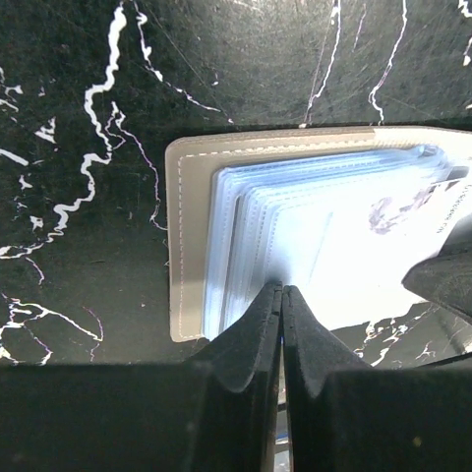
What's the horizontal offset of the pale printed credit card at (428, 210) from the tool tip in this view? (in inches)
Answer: Looks like 2.0 in to the right.
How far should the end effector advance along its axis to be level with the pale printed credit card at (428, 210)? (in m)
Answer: 0.019 m ahead.
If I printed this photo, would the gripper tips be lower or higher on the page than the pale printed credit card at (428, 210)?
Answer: The gripper tips are lower in the photo.
